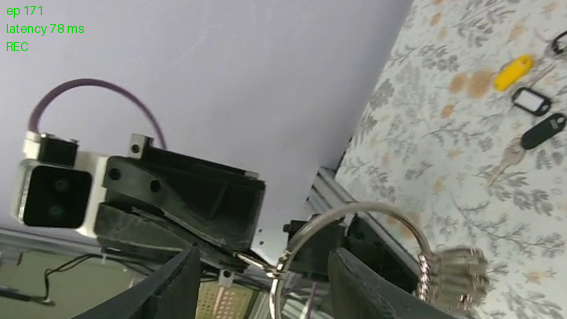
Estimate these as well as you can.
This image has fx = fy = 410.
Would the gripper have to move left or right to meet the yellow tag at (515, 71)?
right
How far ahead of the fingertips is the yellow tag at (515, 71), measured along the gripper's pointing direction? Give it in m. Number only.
0.326
